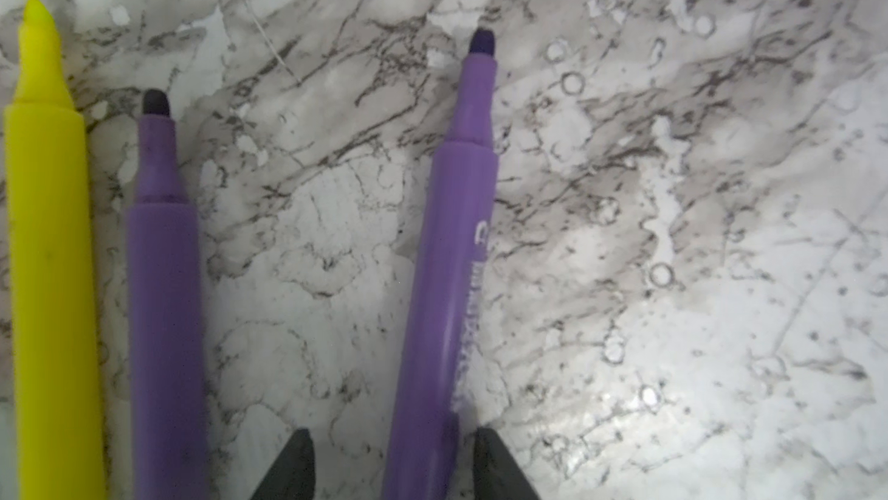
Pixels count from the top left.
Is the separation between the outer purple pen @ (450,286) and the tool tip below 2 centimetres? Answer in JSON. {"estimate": false}
